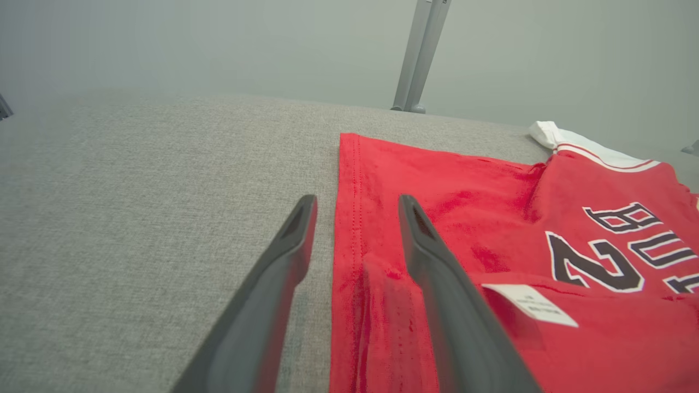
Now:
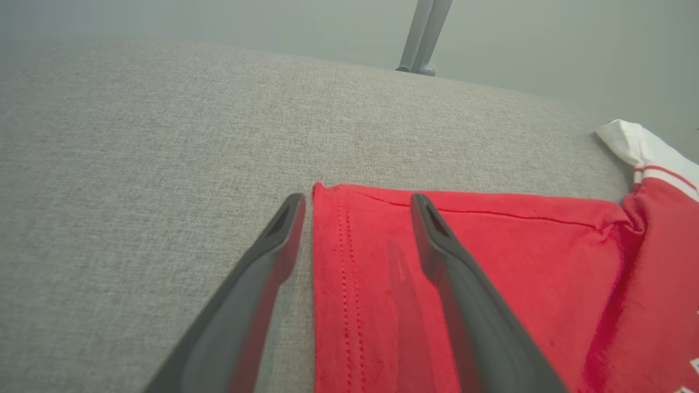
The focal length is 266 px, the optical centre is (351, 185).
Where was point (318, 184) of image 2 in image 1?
[320, 192]
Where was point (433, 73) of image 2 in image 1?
[424, 111]
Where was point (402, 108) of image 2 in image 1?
[388, 137]
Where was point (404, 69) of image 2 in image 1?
[397, 109]
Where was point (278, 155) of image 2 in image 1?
[290, 172]
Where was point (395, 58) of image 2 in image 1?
[387, 100]
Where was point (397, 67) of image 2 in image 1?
[391, 107]
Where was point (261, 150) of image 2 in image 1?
[278, 168]
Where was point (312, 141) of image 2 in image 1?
[316, 161]
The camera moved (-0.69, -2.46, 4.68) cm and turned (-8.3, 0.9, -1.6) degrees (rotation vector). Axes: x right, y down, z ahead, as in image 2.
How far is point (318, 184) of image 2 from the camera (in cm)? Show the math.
Match in image 1: (320, 192)
Lens distortion: small
Without the rotation = (320, 192) rotated by (8.3, -0.9, 1.6) degrees = (316, 152)
Parallax in y = 152 - 184 = -32 px
Pixels from centre = 152 - 185 = -33 px
Depth = (focal length * move down - pixels from centre * move ahead) / parallax = (266 * (-2.46) - (-33) * 4.68) / (-32) = (-654.36 - (-154.44)) / (-32) = -499.92 / (-32) = 15.6 cm
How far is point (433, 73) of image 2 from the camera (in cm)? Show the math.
Match in image 1: (424, 111)
Lens distortion: small
Without the rotation = (424, 111) rotated by (8.3, -0.9, 1.6) degrees = (426, 70)
Parallax in x = 426 - 433 = -7 px, too small to triangulate
Estimated depth ≈ 62.4 cm
